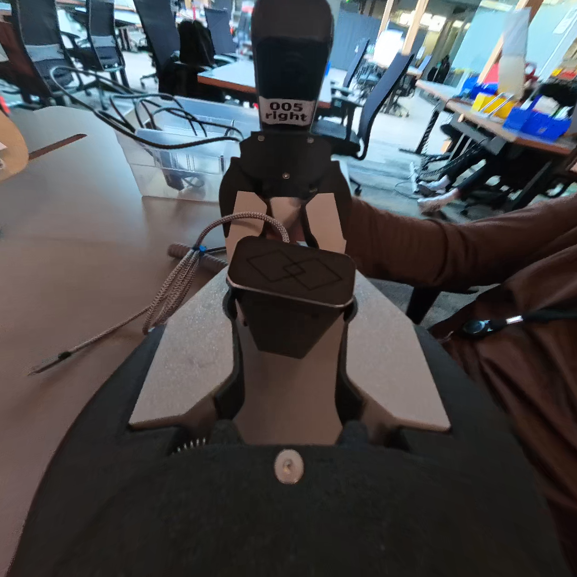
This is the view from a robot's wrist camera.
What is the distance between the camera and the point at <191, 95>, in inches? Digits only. 65
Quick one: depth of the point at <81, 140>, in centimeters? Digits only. 53
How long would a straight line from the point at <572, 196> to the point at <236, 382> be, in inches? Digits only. 20
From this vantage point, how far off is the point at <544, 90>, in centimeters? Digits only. 177
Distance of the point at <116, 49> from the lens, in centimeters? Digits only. 299
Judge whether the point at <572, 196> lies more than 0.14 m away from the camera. yes
